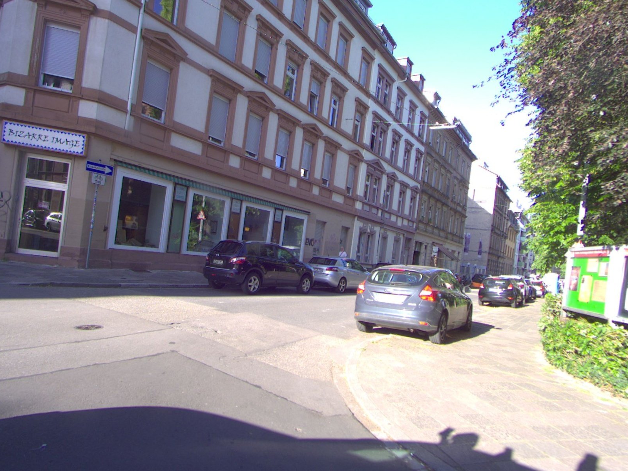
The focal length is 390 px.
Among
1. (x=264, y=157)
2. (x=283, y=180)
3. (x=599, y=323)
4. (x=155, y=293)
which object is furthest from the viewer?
(x=283, y=180)

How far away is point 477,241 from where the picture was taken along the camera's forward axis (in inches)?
2496

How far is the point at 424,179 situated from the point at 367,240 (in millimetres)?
11828

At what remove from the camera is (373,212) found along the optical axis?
89.9ft

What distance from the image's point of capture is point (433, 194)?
1497 inches

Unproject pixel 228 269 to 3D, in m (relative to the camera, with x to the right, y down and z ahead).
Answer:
(-2.51, 0.95, 11.19)

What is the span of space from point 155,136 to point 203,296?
6.21 meters

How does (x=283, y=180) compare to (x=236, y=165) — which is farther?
(x=283, y=180)

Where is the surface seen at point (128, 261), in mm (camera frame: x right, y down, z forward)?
(-6184, 837, 12714)

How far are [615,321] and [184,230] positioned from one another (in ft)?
42.2

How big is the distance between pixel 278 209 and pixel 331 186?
5.00m

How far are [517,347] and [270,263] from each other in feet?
22.8

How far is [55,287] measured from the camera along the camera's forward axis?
28.9 ft

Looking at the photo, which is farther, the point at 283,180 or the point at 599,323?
the point at 283,180

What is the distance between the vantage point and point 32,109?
11109 millimetres

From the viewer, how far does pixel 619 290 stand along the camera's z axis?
564 cm

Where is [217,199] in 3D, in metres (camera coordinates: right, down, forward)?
(-4.20, -1.47, 16.70)

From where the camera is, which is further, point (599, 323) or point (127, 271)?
point (127, 271)

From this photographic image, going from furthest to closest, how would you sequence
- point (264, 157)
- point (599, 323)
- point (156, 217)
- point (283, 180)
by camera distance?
point (283, 180) > point (264, 157) > point (156, 217) > point (599, 323)

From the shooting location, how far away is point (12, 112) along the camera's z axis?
433 inches

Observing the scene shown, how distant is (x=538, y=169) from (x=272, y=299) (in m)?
7.26

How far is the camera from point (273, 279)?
40.0ft

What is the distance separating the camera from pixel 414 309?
7.18 meters
